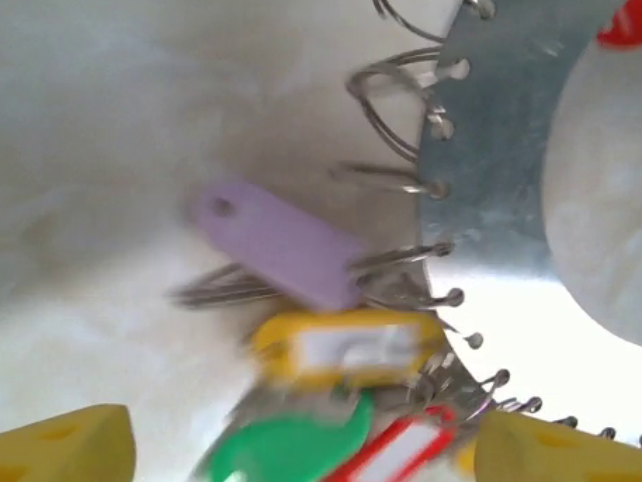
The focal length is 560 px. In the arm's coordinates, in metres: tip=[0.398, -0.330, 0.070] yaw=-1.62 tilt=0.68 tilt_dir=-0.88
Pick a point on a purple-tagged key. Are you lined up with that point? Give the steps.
Purple-tagged key: pixel (290, 249)
Spot straight below the gripper: (189, 361)
Offset right in the picture ~ 0.022 m
Offset up in the picture ~ 0.029 m
Picture right, in the arm's axes = (cos(yaw), sin(yaw)) = (cos(-1.62), sin(-1.62)) = (-0.049, -0.999)
Picture up, in the arm's axes = (-sin(yaw), cos(yaw)) = (0.999, -0.049)
Move = offset right * picture right + offset up * picture up = 0.022 * (-0.049, -0.999) + 0.029 * (0.999, -0.049) = (0.028, -0.023) m
New position = tip + move = (0.398, -0.330) + (0.028, -0.023) = (0.426, -0.353) m
Distance to move = sqrt(0.028**2 + (-0.023)**2) = 0.036 m
Lined up (within 0.02 m)? 0.036 >= 0.02, so no
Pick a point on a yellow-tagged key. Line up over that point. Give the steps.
Yellow-tagged key: pixel (368, 347)
Spot straight below the gripper: (189, 361)
Offset right in the picture ~ 0.036 m
Offset up in the picture ~ 0.006 m
Picture right, in the arm's axes = (cos(yaw), sin(yaw)) = (cos(-1.62), sin(-1.62)) = (-0.049, -0.999)
Picture up, in the arm's axes = (-sin(yaw), cos(yaw)) = (0.999, -0.049)
Move = offset right * picture right + offset up * picture up = 0.036 * (-0.049, -0.999) + 0.006 * (0.999, -0.049) = (0.004, -0.036) m
New position = tip + move = (0.398, -0.330) + (0.004, -0.036) = (0.402, -0.366) m
Distance to move = sqrt(0.004**2 + (-0.036)**2) = 0.036 m
Lined up before moving (within 0.02 m)? 0.036 >= 0.02, so no
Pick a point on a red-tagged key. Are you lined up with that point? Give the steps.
Red-tagged key: pixel (371, 475)
Spot straight below the gripper: (189, 361)
Offset right in the picture ~ 0.050 m
Offset up in the picture ~ -0.038 m
Picture right, in the arm's axes = (cos(yaw), sin(yaw)) = (cos(-1.62), sin(-1.62)) = (-0.049, -0.999)
Picture up, in the arm's axes = (-sin(yaw), cos(yaw)) = (0.999, -0.049)
Move = offset right * picture right + offset up * picture up = 0.050 * (-0.049, -0.999) + (-0.038) * (0.999, -0.049) = (-0.040, -0.048) m
New position = tip + move = (0.398, -0.330) + (-0.040, -0.048) = (0.358, -0.378) m
Distance to move = sqrt((-0.040)**2 + (-0.048)**2) = 0.062 m
Lined up (within 0.02 m)? 0.062 >= 0.02, so no
